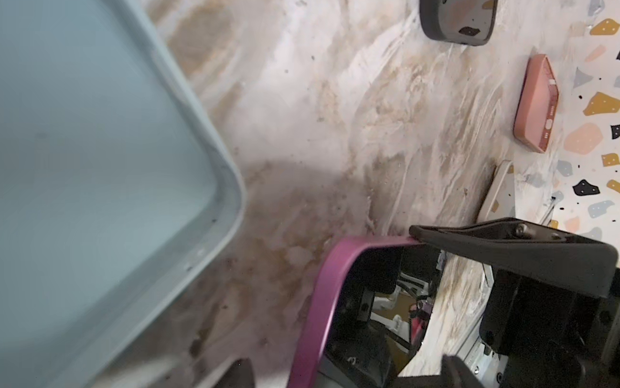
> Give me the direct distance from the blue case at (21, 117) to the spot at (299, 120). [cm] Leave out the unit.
6.6
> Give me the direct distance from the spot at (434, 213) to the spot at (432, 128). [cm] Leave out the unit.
5.4
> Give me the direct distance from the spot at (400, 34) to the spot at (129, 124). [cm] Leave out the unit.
11.2
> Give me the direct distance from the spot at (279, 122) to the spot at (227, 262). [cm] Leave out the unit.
4.3
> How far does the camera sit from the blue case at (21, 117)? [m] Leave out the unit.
0.065
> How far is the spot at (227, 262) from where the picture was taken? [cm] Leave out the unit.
10.1
